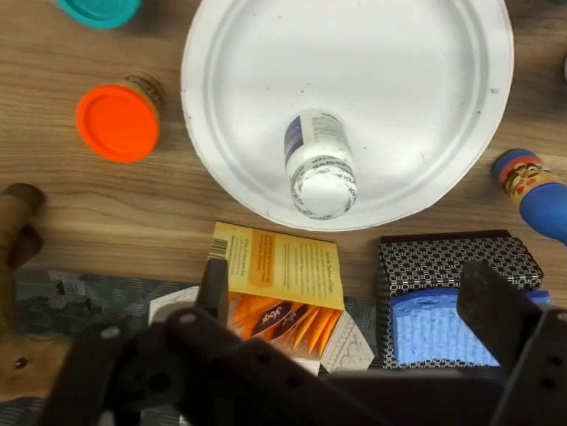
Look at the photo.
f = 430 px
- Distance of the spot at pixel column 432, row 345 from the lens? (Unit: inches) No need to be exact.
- 13 in, roughly.
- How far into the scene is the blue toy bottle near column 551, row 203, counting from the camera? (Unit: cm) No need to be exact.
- 29 cm or so.
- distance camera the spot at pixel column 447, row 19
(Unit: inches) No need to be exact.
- About 11 in from the camera.
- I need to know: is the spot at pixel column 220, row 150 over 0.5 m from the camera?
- no
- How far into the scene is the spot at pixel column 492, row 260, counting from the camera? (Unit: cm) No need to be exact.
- It's roughly 35 cm from the lens.
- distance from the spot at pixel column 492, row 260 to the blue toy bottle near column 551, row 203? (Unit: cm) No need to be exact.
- Somewhere around 8 cm.
